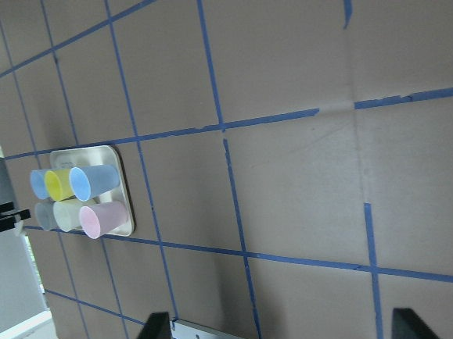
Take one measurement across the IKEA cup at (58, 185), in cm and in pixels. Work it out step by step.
True span ≈ 7.2 cm
Edges: (56, 169), (60, 200)
Apparent span = sqrt((60 - 56)^2 + (200 - 169)^2) = 31 px
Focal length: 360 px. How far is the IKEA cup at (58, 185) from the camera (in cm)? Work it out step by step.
Depth = focal length * true span / apparent span = 360 * 7.2 / 31 = 83.6 cm
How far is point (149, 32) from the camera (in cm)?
67.2
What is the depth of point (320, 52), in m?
0.497
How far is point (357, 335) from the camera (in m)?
0.582
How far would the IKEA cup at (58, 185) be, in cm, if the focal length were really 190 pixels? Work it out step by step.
Depth = focal length * true span / apparent span = 190 * 7.2 / 31 = 44.1 cm
